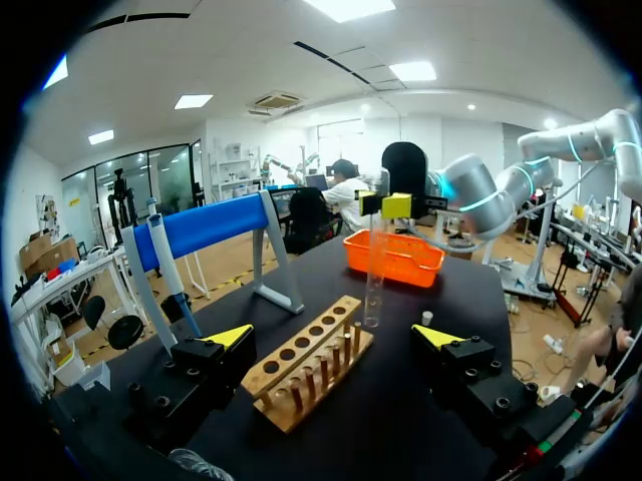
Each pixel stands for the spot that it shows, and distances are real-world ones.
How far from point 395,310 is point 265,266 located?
2220mm

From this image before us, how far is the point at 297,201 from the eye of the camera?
157.6 centimetres

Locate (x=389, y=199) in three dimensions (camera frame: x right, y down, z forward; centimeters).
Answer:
(5.6, -5.0, 19.8)

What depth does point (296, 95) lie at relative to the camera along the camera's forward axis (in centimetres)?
325.9

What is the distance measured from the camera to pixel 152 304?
22.4cm

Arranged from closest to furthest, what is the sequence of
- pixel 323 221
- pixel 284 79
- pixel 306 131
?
pixel 323 221 < pixel 284 79 < pixel 306 131

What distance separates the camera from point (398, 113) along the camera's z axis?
4228mm

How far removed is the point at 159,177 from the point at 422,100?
6325 mm

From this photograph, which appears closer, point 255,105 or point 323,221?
point 323,221

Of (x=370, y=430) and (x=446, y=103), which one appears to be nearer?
(x=370, y=430)

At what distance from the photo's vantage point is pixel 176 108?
232.9 cm

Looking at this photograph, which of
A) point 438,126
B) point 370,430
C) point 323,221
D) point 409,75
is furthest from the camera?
point 438,126

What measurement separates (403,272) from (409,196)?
387mm

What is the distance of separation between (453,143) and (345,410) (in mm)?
5405

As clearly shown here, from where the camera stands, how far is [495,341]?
0.322m

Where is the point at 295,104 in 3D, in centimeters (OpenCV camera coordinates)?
(-77.2, -312.6, 371.7)

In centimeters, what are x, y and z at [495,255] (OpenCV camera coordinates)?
(238.9, 5.6, 245.2)

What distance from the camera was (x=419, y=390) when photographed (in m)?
0.264

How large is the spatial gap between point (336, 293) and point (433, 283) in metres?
0.284

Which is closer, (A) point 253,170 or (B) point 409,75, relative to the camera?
(B) point 409,75

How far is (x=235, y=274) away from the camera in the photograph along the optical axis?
7.506 ft

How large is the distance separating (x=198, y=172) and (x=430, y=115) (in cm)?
610.3

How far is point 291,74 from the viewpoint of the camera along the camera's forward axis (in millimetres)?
2319
